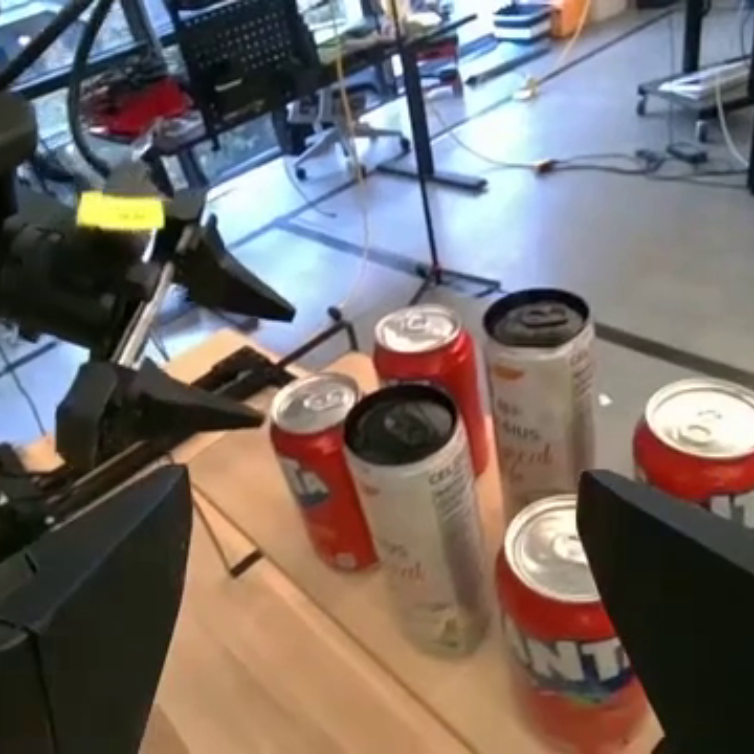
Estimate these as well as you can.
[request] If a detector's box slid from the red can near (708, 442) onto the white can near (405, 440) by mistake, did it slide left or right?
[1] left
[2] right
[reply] [1]
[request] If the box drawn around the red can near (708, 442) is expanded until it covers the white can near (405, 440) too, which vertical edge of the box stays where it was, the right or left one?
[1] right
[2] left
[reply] [1]
